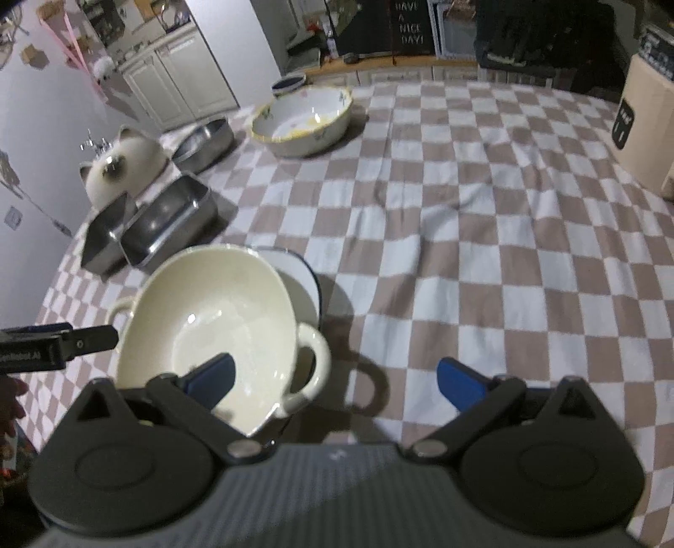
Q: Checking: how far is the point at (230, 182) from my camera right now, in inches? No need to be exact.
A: 15 inches
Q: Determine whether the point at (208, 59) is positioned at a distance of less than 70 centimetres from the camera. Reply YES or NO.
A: NO
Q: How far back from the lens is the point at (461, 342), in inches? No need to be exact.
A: 8 inches
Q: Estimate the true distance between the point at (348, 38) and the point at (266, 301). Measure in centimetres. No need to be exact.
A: 192 centimetres
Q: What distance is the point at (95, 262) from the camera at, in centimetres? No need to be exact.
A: 34 centimetres
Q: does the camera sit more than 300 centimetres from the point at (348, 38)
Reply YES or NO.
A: NO
